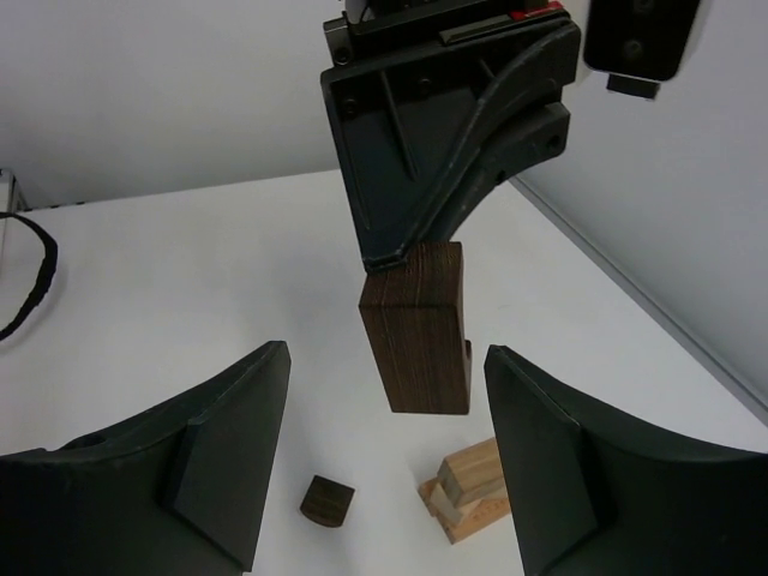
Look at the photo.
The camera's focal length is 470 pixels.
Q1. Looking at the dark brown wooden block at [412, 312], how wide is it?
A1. 3.0 centimeters

